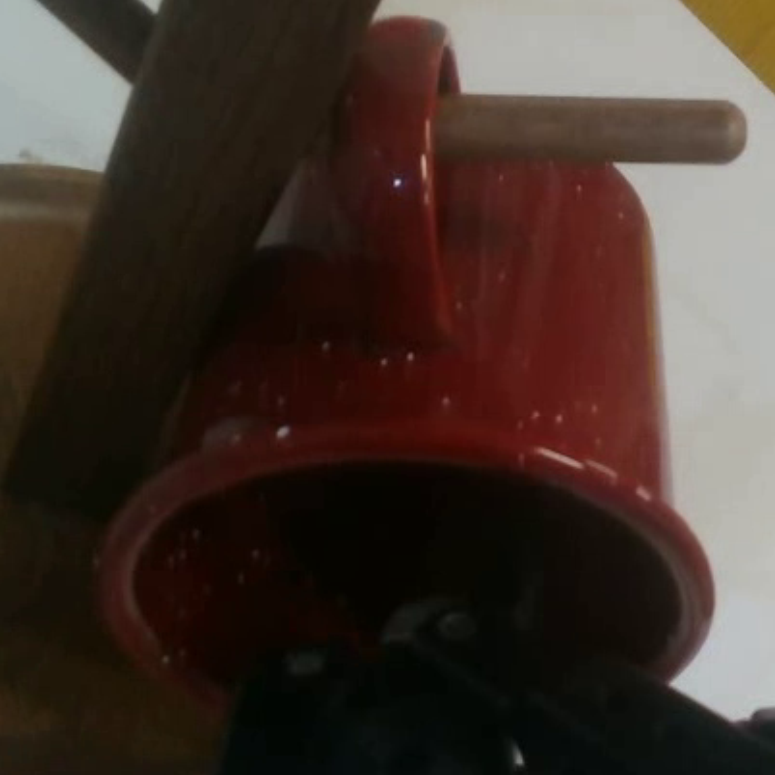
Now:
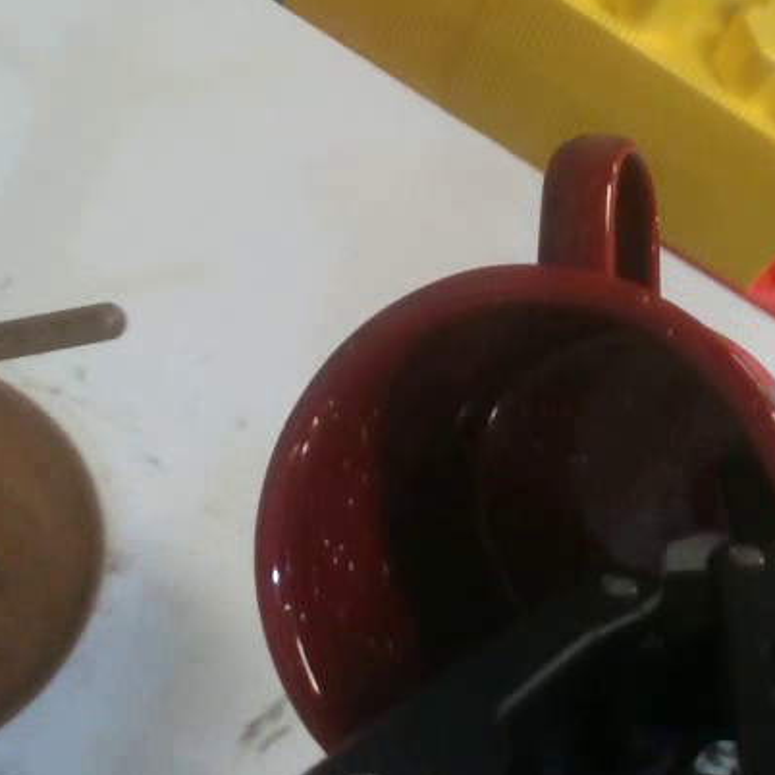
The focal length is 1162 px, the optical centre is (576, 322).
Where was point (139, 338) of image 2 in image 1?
hidden
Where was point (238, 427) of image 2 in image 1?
hidden
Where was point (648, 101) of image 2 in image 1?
out of view
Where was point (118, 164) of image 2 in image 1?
hidden
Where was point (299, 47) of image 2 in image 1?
out of view
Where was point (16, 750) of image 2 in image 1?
out of view
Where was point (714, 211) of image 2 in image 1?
out of view
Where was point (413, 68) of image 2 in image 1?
hidden
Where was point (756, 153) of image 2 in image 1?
out of view
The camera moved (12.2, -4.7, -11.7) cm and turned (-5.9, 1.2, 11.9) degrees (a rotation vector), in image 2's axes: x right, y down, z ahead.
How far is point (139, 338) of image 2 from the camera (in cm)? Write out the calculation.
Match in image 1: hidden, so can't triangulate
Depth ≈ 45.8 cm
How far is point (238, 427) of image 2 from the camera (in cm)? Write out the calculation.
Match in image 1: hidden, so can't triangulate
Depth ≈ 45.5 cm
